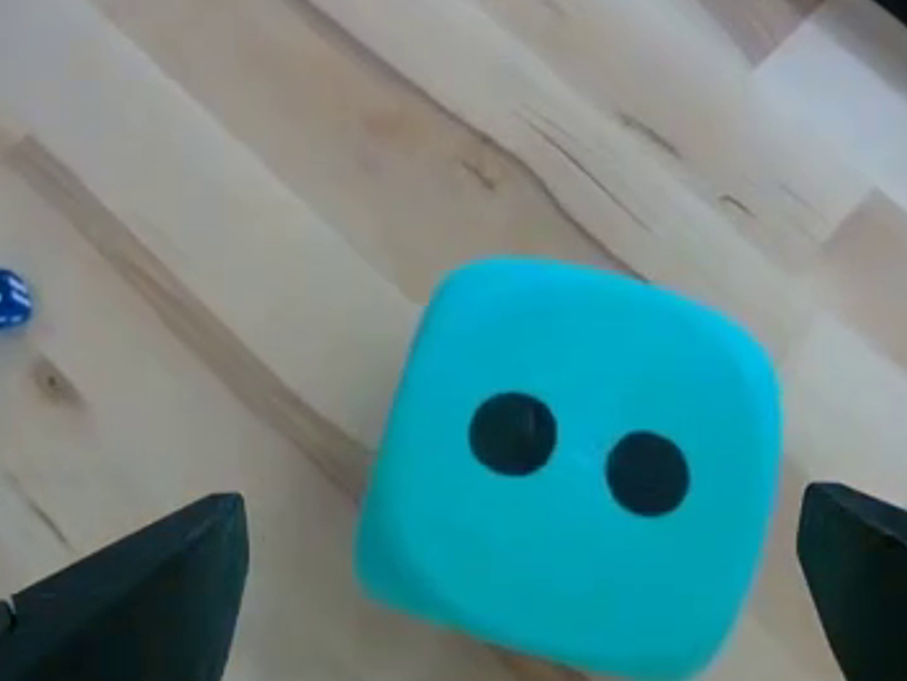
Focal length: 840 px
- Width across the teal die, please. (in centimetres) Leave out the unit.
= 7.8
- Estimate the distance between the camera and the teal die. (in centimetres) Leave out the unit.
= 16.7
